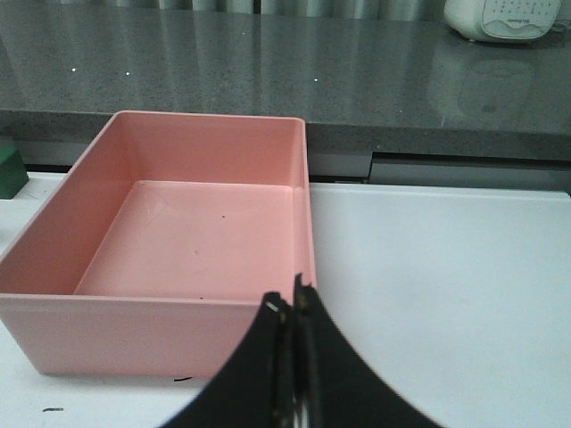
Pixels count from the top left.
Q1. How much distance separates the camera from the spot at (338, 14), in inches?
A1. 43.5

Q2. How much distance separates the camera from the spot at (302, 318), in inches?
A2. 3.8

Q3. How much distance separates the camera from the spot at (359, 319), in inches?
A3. 16.9

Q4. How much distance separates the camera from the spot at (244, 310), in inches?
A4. 12.2

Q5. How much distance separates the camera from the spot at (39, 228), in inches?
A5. 14.9

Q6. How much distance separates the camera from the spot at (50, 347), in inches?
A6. 13.4

